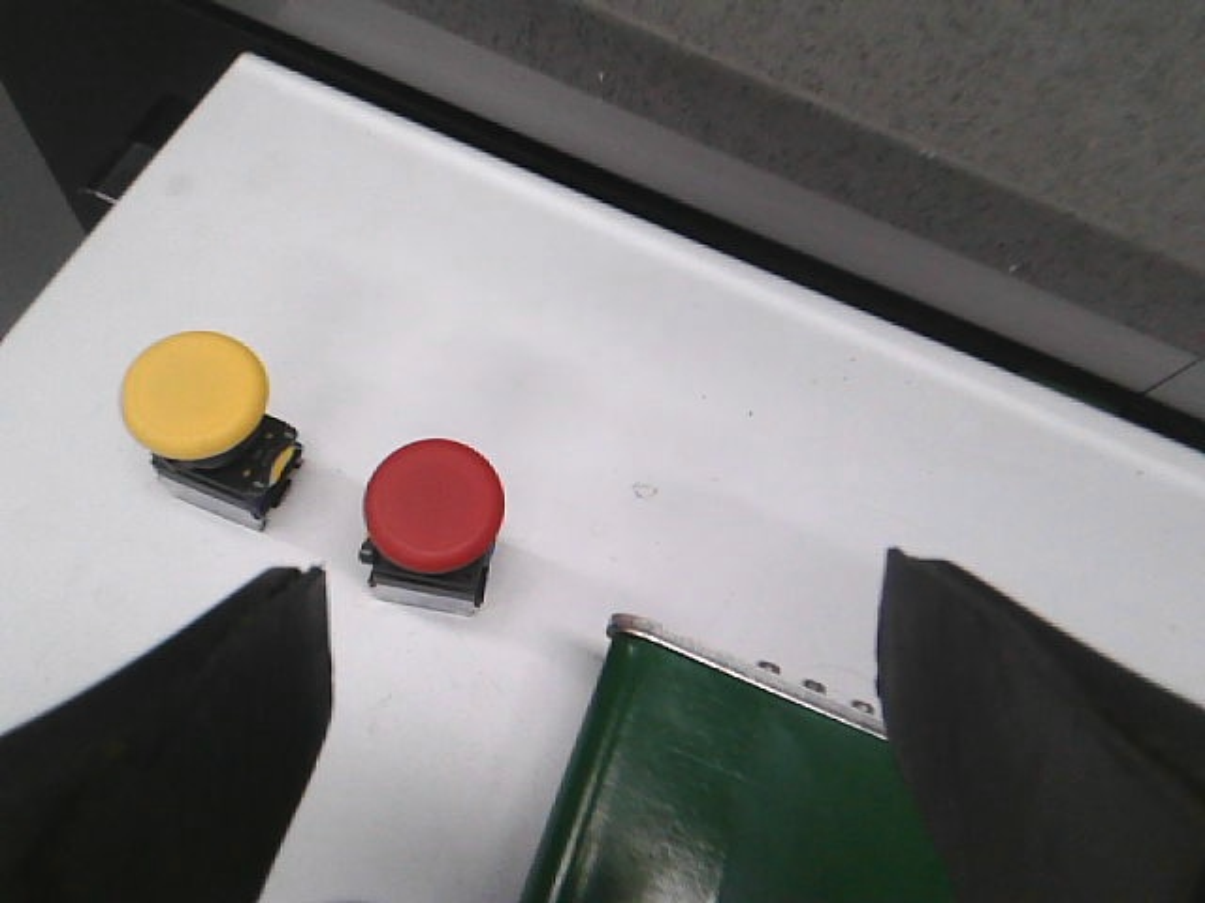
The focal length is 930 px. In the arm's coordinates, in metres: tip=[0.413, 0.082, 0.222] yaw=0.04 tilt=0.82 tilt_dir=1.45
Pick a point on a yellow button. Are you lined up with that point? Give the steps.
Yellow button: pixel (194, 390)
Spot straight below the gripper: (474, 784)
Offset right in the picture: about -0.088 m
Offset up in the picture: about 0.094 m
Picture right, in the arm's axes = (cos(yaw), sin(yaw)) = (cos(0.04), sin(0.04)) = (0.999, 0.040)
Picture up, in the arm's axes = (-sin(yaw), cos(yaw)) = (-0.040, 0.999)
Move = offset right * picture right + offset up * picture up = -0.088 * (0.999, 0.040) + 0.094 * (-0.040, 0.999) = (-0.092, 0.090) m
Goal = tip + move = (0.413, 0.082) + (-0.092, 0.090) = (0.321, 0.172) m
Length of the move = sqrt((-0.092)^2 + 0.090^2) = 0.129 m
Lined up (within 0.02 m)? 0.129 >= 0.02, so no
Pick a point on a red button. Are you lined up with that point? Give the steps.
Red button: pixel (433, 497)
Spot straight below the gripper: (474, 784)
Offset right in the picture: about -0.022 m
Offset up in the picture: about 0.068 m
Picture right, in the arm's axes = (cos(yaw), sin(yaw)) = (cos(0.04), sin(0.04)) = (0.999, 0.040)
Picture up, in the arm's axes = (-sin(yaw), cos(yaw)) = (-0.040, 0.999)
Move = offset right * picture right + offset up * picture up = -0.022 * (0.999, 0.040) + 0.068 * (-0.040, 0.999) = (-0.025, 0.067) m
Goal = tip + move = (0.413, 0.082) + (-0.025, 0.067) = (0.388, 0.149) m
Length of the move = sqrt((-0.025)^2 + 0.067^2) = 0.072 m
Lined up (within 0.02 m)? 0.072 >= 0.02, so no
